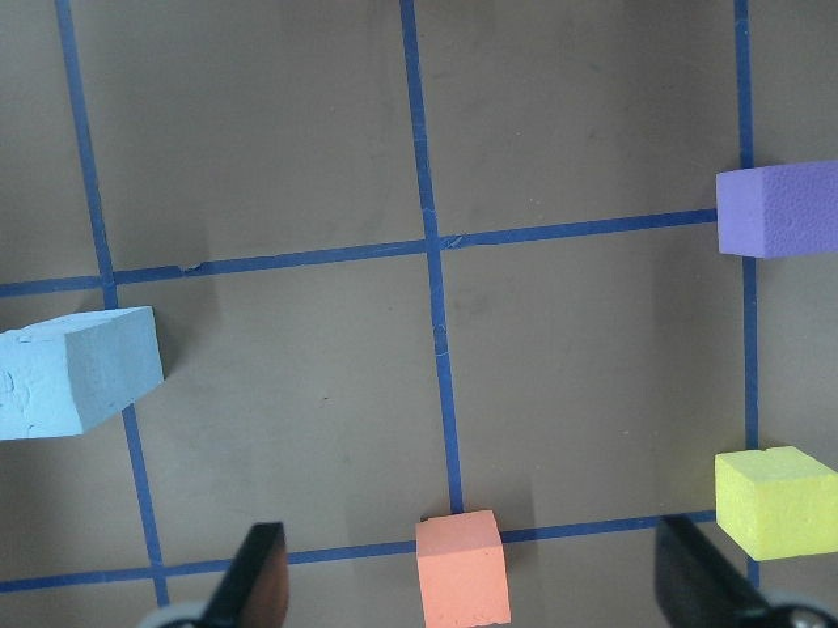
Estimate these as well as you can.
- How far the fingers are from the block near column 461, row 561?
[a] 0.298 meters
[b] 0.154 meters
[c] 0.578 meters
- a
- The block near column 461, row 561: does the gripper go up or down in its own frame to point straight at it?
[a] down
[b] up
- a
